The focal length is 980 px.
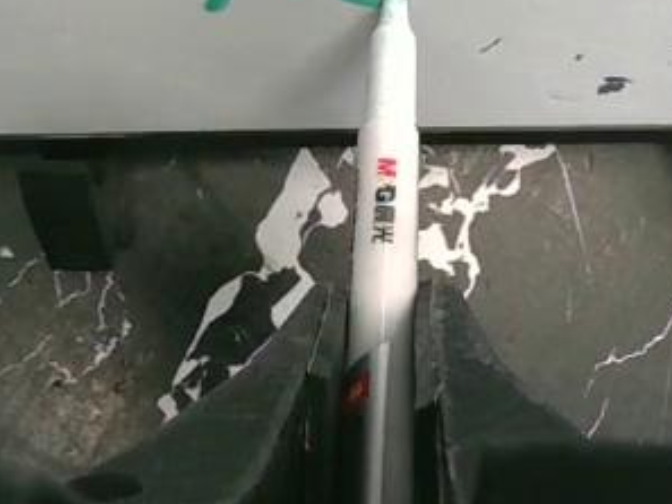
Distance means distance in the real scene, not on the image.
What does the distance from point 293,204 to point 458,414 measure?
143 millimetres

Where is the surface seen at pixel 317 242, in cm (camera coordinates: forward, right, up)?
(23.3, -0.4, 0.2)

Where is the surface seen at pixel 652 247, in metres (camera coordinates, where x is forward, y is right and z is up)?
(0.241, 0.080, 0.001)

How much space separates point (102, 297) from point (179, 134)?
48mm

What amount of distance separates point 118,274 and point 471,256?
0.270 feet

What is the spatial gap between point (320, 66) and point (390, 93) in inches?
1.31

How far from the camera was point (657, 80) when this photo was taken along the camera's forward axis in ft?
0.637

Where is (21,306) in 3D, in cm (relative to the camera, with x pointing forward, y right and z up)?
(22.8, -6.9, -1.2)

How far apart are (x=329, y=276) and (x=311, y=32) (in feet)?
0.237

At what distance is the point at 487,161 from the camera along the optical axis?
0.235 metres

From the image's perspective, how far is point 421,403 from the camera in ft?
0.350

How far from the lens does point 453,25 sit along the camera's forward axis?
178 mm

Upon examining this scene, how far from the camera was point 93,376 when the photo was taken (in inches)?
9.07

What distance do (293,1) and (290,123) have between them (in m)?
0.035

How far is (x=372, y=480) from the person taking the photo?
11.6cm

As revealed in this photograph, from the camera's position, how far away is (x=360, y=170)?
15.0 cm

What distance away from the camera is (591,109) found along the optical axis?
202mm

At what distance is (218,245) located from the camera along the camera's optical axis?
23.1 centimetres
